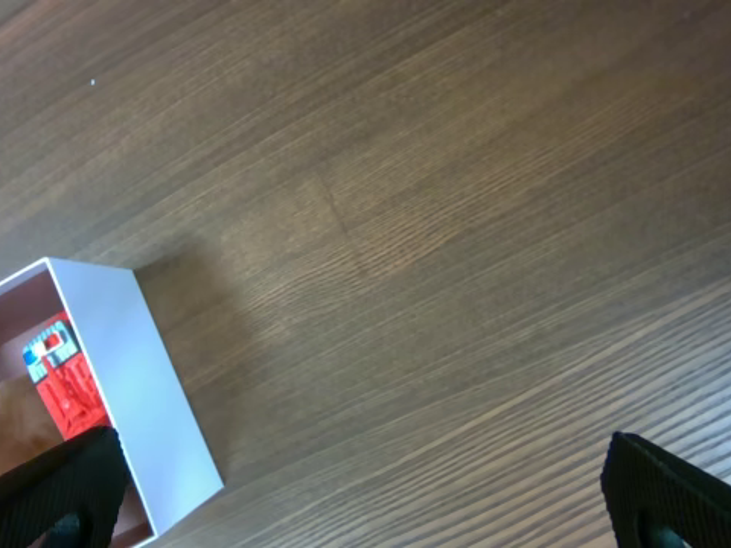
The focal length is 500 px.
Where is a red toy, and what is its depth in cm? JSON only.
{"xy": [61, 387], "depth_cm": 33.2}
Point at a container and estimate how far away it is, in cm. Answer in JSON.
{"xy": [169, 398], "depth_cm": 37.3}
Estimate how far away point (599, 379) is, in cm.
34.1
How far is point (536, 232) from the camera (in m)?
0.357
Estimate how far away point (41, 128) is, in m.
0.436
